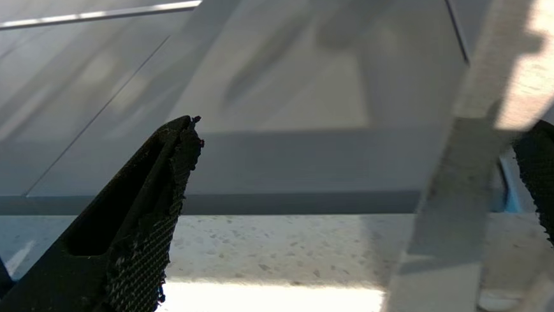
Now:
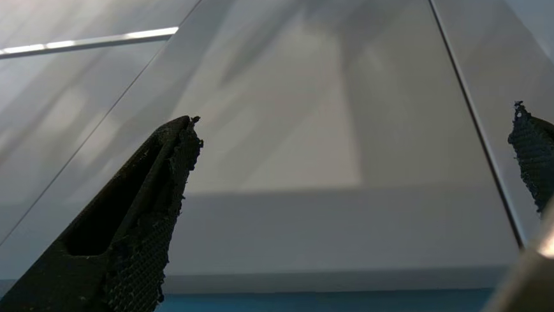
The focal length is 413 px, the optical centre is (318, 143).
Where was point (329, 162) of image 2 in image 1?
[338, 110]
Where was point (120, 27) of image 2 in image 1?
[147, 0]
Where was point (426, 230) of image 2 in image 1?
[421, 162]
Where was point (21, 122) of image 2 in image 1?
[59, 78]
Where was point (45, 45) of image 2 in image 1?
[78, 15]
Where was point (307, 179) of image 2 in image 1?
[317, 123]
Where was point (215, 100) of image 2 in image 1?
[236, 60]
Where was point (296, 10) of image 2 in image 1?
out of view
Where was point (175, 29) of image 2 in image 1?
[198, 1]
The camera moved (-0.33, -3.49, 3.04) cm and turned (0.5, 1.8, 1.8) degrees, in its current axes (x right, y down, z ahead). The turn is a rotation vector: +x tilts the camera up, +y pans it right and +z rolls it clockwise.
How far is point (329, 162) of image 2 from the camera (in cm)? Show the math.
In image 1: (338, 110)
Lens distortion: small
Without the rotation = (338, 110) rotated by (-0.5, -1.8, -1.8) degrees = (324, 113)
Shift in y = 113 − 162 = -49 px
Pixels from centre = 113 − 143 = -30 px
Depth = (focal length × move down − pixels from centre × move ahead) / shift = (413 × (-3.49) − (-30) × 3.04) / (-49) = (-1441.37 − (-91.2)) / (-49) = -1350.17 / (-49) = 27.6 cm
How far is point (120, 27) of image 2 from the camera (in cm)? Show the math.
In image 1: (147, 0)
Lens distortion: small
Without the rotation = (147, 0) rotated by (-0.5, -1.8, -1.8) degrees = (128, 8)
Shift in y = 8 − 27 = -19 px
Pixels from centre = 8 − 143 = -135 px
Depth = (focal length × move down − pixels from centre × move ahead) / shift = (413 × (-3.49) − (-135) × 3.04) / (-19) = (-1441.37 − (-410.4)) / (-19) = -1030.97 / (-19) = 54.3 cm
